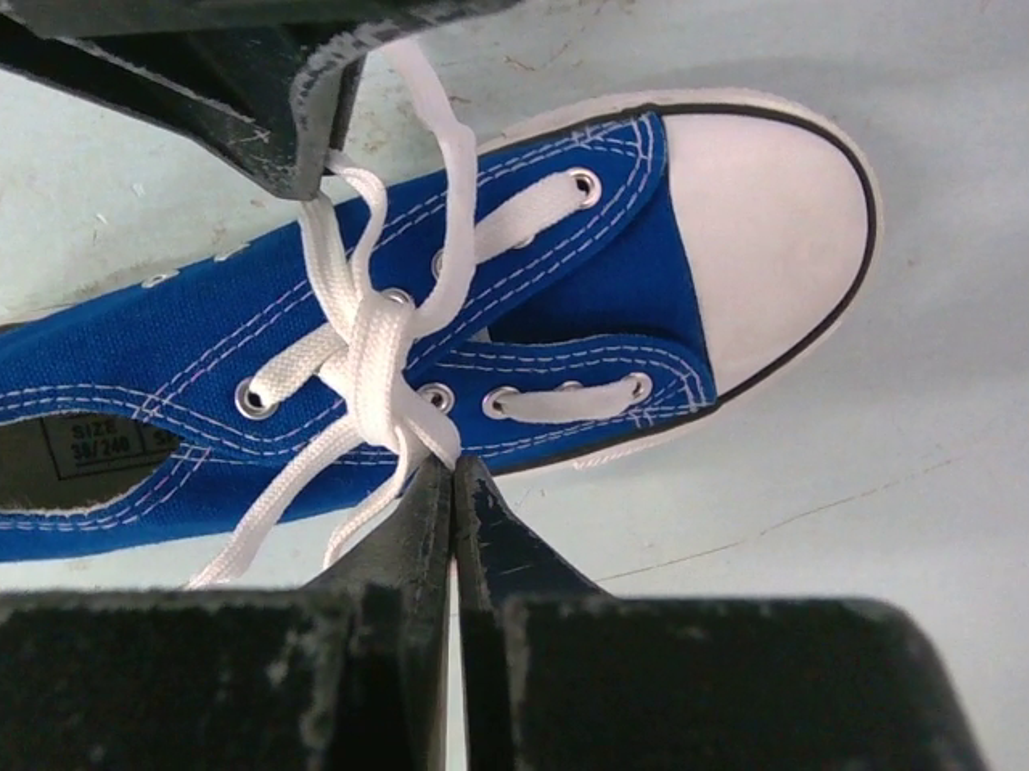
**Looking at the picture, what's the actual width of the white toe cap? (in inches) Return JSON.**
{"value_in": 1.8}

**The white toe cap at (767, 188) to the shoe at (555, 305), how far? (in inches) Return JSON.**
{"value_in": 2.2}

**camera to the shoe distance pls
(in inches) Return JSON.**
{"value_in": 6.3}

